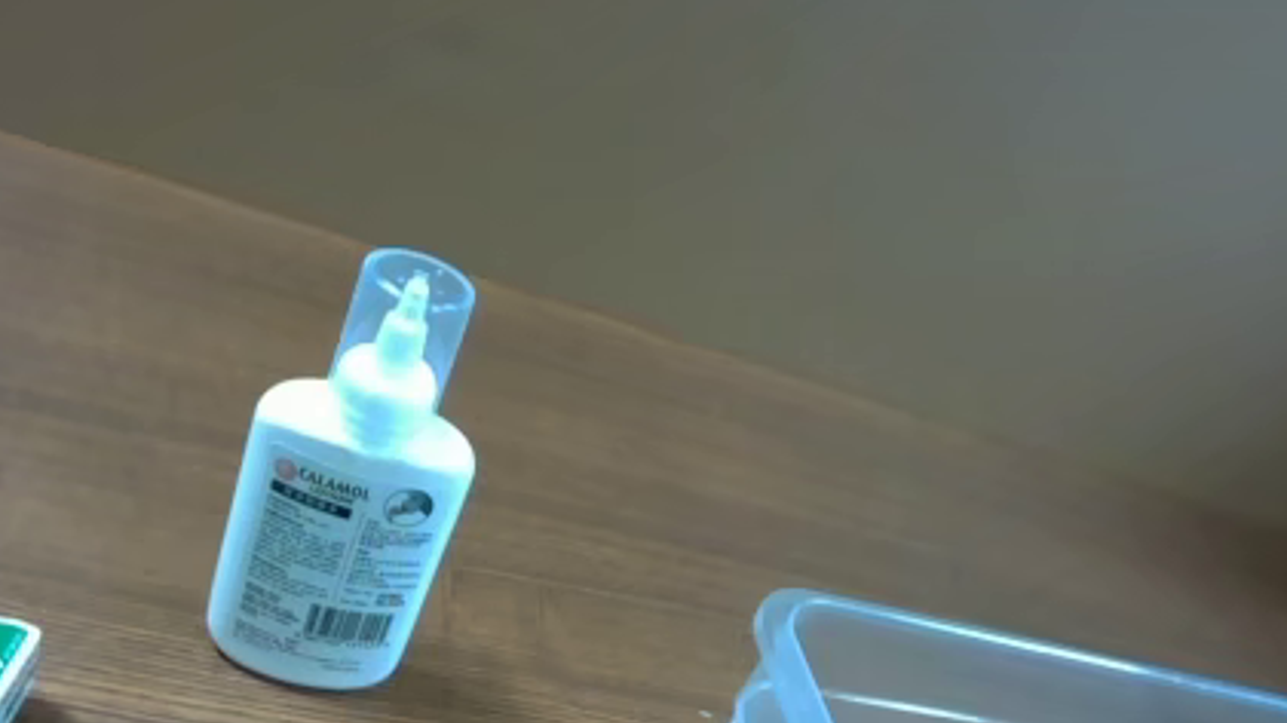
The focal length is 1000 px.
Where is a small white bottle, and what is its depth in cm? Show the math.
Pixel: (356, 476)
Opposite edges: (250, 442), (464, 495)
Apparent size = sqrt((464 - 250)**2 + (495 - 442)**2) = 220 px
Real size ~ 6.0 cm
Distance = focal length * real size / apparent size = 1000 * 6.0 / 220 = 27.3 cm
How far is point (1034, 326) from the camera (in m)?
0.67
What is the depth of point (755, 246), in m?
0.61
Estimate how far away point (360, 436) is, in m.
0.26
